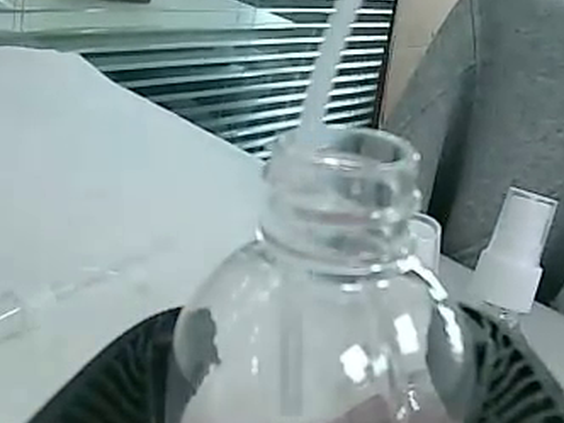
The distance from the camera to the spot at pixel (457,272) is 537 millimeters.
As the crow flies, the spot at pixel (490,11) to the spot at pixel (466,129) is 86 millimeters.
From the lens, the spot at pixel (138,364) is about 111 millimeters away.
